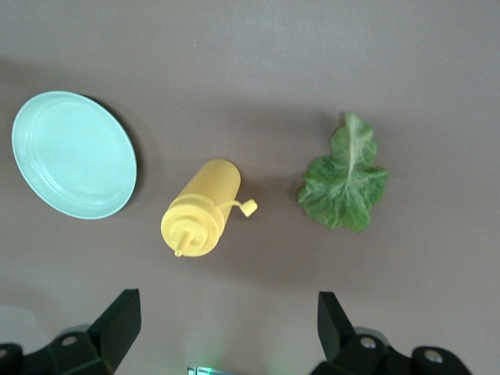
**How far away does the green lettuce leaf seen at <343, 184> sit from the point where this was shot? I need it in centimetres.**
42.0

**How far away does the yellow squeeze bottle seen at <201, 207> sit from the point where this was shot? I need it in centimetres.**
30.4

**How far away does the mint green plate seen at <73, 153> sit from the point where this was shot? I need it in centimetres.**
47.1

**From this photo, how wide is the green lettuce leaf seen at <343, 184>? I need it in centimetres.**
10.6

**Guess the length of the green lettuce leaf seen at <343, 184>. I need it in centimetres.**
15.3

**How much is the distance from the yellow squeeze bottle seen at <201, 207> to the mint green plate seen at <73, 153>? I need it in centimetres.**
29.4

